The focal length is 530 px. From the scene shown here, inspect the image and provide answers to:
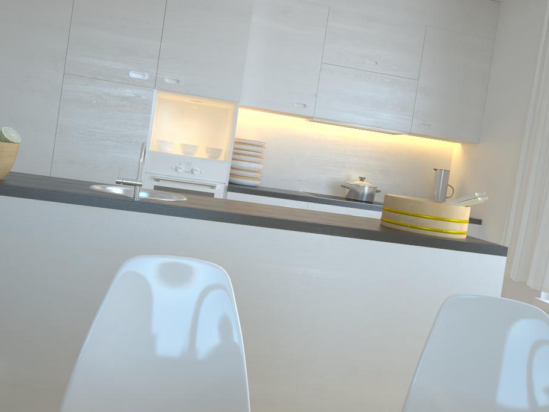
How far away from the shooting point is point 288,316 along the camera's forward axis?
2078 millimetres

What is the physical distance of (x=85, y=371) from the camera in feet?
3.89

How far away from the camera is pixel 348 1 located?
13.2 feet

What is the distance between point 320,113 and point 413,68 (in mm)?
840

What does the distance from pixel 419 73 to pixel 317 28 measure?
2.93 feet

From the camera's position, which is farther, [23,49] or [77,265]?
[23,49]

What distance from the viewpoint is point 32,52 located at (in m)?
3.44

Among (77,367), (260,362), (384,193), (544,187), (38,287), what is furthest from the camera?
(384,193)

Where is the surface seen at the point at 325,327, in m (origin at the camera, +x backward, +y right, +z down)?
(-2.11, 0.20, 0.47)

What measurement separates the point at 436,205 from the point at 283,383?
951mm

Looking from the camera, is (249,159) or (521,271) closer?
(521,271)

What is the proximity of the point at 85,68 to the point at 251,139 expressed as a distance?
1432 millimetres

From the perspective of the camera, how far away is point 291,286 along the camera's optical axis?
2.07 metres

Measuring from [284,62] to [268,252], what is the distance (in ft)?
7.57

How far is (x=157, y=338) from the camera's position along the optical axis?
126 cm

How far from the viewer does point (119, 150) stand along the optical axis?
11.9 ft

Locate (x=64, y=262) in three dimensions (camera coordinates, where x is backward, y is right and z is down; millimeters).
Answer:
(-1896, -749, 202)

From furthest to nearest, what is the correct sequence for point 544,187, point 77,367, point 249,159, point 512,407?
point 249,159
point 544,187
point 512,407
point 77,367

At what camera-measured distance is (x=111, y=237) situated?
1.92 metres

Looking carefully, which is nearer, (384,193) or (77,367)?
(77,367)

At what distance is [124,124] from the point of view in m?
3.60

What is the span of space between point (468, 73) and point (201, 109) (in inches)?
85.5

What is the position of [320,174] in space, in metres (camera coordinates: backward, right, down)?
(-4.52, 0.39, -0.26)
